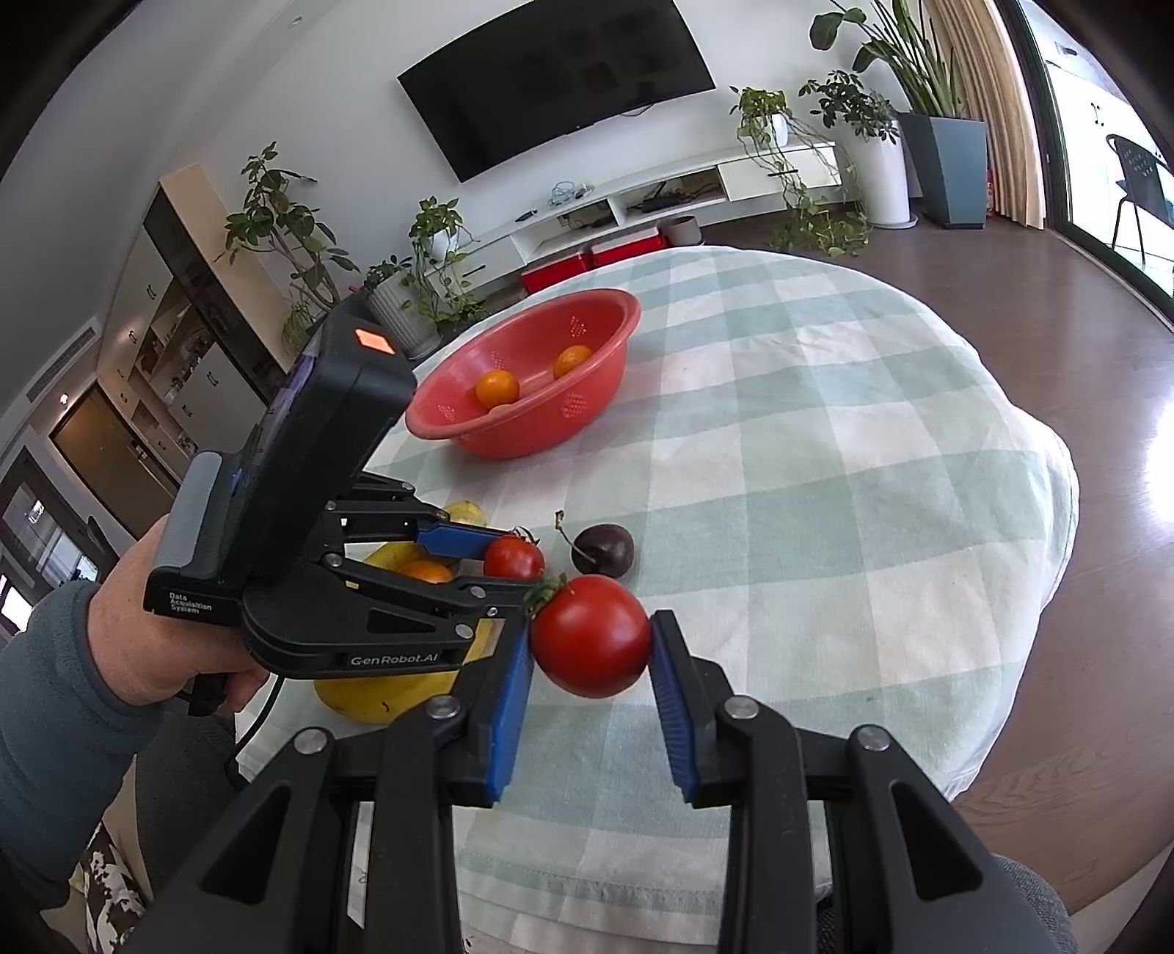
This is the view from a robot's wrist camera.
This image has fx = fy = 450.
camera range to the red perforated bowl at x=601, y=319 ... 344 mm
lens-to-larger tomato at x=588, y=637 distance ... 104 mm
required jaw opening for the larger tomato at x=588, y=637 ... 29 mm
